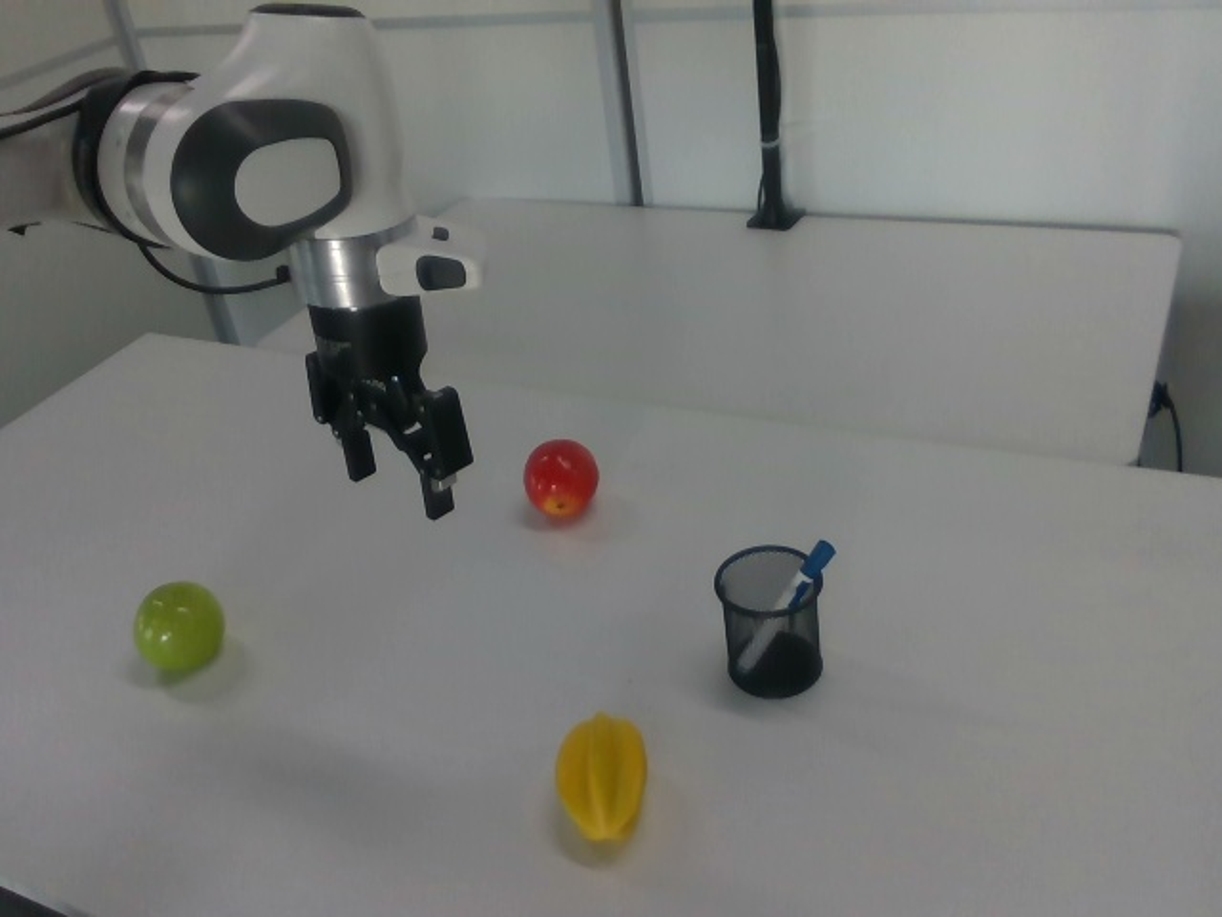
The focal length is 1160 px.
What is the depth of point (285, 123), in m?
0.65
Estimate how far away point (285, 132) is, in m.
0.65
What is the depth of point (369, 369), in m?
0.78
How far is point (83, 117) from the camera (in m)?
0.68
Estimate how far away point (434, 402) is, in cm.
78.2
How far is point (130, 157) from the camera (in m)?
0.65
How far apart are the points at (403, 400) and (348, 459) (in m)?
0.11
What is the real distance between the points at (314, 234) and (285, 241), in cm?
5.8
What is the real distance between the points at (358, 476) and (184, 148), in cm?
32.8
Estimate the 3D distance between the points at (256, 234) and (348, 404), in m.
0.20
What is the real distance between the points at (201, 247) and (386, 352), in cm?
15.7
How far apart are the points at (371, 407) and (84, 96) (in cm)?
26.1
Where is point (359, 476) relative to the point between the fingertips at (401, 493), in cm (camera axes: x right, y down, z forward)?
-3.6, -1.3, 2.1
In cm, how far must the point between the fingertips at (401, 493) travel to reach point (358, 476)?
4.4
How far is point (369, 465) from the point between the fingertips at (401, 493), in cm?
4.5
